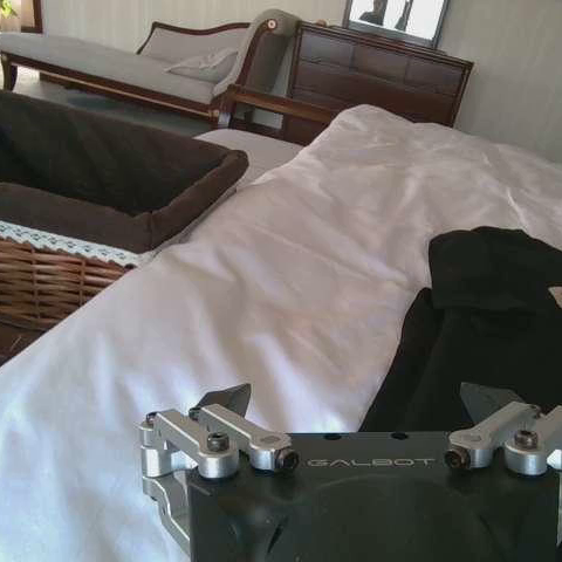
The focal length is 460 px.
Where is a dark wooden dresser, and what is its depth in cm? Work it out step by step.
Position in the image: (344, 69)
Edge pixels: (294, 59), (462, 96)
Size in the image = √((462 − 294)² + (96 − 59)²) = 172 px
Physical size ≈ 109.2 cm
Distance = focal length × physical size ÷ size in the image = 460 × 109.2 ÷ 172 = 292.0 cm
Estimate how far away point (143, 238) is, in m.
0.401
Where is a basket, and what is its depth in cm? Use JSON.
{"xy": [8, 280], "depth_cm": 44.7}
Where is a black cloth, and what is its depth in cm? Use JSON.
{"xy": [515, 315], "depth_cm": 45.4}
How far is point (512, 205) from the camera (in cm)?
88.5
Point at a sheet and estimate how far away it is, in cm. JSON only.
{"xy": [287, 293], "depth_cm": 40.8}
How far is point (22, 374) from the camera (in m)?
0.271
